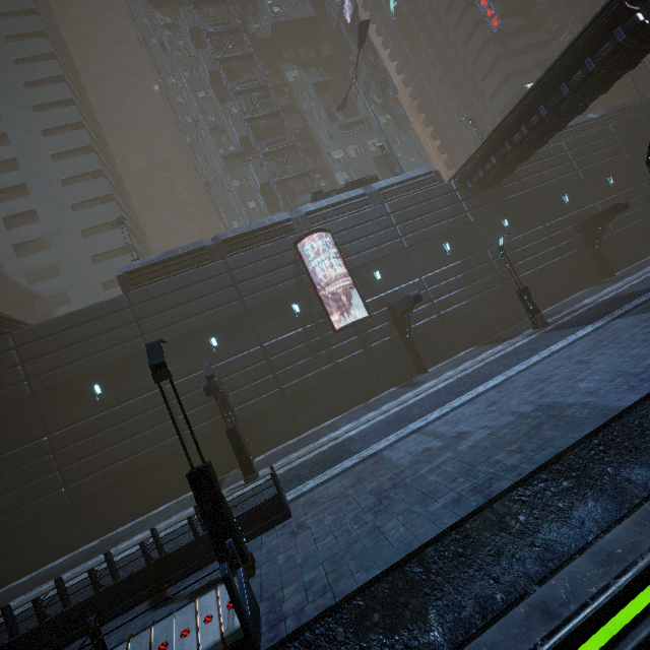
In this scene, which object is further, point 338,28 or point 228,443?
point 338,28

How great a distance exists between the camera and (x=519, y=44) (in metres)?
45.9

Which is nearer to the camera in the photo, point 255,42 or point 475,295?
point 475,295

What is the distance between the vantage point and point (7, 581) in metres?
15.8

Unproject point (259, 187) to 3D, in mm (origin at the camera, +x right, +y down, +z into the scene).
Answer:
(-7420, -15588, 36812)

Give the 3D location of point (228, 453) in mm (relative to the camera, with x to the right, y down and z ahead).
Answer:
(-5582, 7394, 18703)

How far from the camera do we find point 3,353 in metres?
17.5

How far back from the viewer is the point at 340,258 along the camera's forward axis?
2162 centimetres

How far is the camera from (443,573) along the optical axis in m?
5.24

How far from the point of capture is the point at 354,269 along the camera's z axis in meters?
22.3

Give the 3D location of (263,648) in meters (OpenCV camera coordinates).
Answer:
(-0.91, 4.80, 4.82)

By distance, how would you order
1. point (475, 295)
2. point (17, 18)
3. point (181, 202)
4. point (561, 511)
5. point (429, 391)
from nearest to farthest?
1. point (561, 511)
2. point (429, 391)
3. point (475, 295)
4. point (17, 18)
5. point (181, 202)

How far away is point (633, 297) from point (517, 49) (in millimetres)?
49302

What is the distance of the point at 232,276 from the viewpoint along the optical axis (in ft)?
67.8

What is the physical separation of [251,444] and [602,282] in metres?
28.0

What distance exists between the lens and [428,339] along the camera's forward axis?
22344 mm

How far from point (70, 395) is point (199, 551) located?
14454 mm

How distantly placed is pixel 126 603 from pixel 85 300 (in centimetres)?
3177

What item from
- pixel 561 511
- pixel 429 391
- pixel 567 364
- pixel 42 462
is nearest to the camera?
pixel 561 511

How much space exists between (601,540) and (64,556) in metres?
22.5

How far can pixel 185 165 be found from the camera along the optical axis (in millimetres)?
67438

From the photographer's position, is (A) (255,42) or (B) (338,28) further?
(B) (338,28)

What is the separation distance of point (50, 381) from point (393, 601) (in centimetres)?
2027
